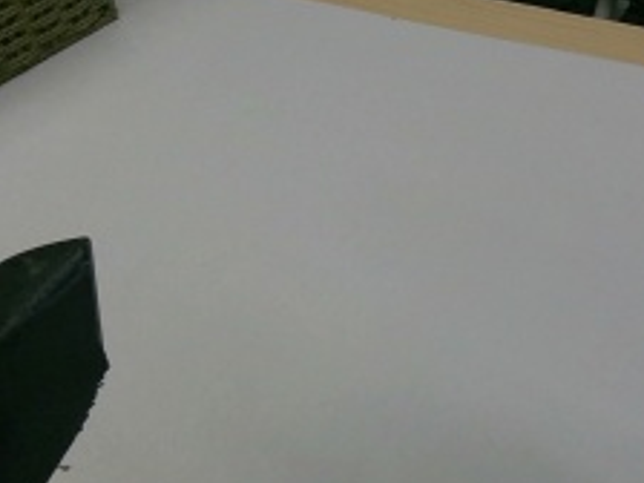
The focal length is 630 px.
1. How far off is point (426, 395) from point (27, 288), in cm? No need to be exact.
roughly 19 centimeters
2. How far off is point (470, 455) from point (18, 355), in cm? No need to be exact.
roughly 18 centimeters
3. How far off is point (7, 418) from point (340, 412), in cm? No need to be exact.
roughly 18 centimeters
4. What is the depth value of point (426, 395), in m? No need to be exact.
I'd estimate 0.23 meters.
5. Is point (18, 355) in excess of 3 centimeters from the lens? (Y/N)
Y
